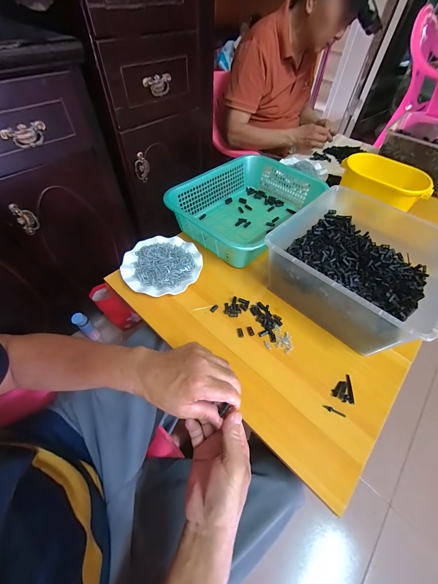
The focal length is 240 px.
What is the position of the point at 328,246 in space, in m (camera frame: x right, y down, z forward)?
(0.261, -0.108, 0.568)

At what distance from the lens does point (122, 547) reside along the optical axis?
337 mm

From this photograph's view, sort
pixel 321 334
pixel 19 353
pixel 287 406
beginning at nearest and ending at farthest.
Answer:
1. pixel 19 353
2. pixel 287 406
3. pixel 321 334

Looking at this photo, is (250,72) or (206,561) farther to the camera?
(250,72)

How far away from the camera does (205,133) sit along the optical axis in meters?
0.864

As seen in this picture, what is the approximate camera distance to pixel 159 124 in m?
0.718

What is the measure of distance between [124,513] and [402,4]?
2.888 meters

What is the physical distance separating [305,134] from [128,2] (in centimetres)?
64.8

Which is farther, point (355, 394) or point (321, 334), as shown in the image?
point (321, 334)

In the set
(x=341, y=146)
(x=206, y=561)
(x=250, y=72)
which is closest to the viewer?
(x=206, y=561)

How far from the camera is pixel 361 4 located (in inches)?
29.04

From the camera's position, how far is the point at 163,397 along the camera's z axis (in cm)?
27.8

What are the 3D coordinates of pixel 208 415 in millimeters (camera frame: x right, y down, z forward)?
(-14, 153, 294)

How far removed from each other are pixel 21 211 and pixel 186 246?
1.415ft

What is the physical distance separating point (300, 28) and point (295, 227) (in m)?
0.877

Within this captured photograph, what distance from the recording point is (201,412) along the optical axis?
0.295 meters

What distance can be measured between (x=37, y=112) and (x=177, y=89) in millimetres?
379

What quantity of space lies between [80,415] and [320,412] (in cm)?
43.0

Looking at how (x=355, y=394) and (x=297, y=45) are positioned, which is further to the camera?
(x=297, y=45)

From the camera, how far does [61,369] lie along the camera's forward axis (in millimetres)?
321

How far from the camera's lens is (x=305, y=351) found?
46.6 cm

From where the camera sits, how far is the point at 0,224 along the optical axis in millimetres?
594

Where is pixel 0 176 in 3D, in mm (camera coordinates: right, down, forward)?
(-500, -266, 544)
